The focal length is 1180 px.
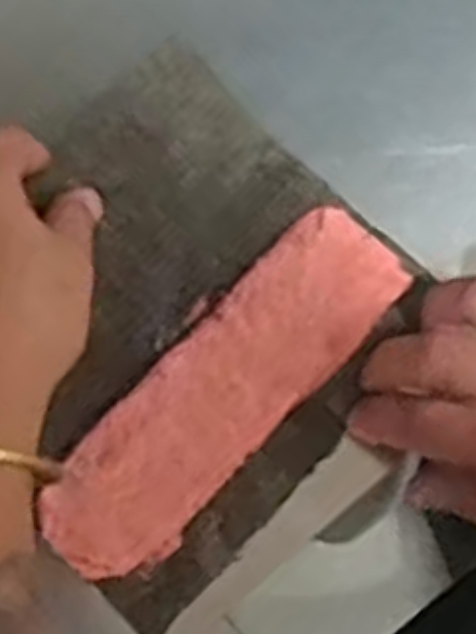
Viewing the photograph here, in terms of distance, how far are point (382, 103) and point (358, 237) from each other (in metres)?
0.913

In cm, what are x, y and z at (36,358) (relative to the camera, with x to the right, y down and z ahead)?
(-7.4, 1.5, 43.5)

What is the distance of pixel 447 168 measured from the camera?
4.681 ft

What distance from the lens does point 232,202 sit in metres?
0.546

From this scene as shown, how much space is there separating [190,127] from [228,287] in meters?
0.077

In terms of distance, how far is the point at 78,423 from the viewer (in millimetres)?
521

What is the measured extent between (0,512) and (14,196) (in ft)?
0.414

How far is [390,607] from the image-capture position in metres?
1.283

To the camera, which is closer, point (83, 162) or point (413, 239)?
point (83, 162)

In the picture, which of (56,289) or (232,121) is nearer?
(56,289)

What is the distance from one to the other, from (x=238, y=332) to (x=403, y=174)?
3.122 feet

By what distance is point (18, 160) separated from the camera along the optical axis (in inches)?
19.25

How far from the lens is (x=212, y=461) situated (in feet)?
1.683

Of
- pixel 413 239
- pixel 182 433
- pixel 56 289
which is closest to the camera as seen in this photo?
pixel 56 289

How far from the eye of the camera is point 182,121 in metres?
0.542

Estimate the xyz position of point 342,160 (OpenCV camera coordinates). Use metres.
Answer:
(0.129, -0.193, 1.455)

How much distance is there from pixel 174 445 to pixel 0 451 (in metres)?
0.119

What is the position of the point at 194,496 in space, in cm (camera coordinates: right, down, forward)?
(-1.9, 7.7, 51.3)

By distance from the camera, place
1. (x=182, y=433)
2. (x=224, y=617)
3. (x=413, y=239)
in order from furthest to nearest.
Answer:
(x=413, y=239)
(x=224, y=617)
(x=182, y=433)

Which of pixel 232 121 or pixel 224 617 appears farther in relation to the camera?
pixel 224 617

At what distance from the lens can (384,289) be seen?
1.740 ft

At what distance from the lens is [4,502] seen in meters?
0.406

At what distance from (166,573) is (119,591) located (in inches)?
0.84
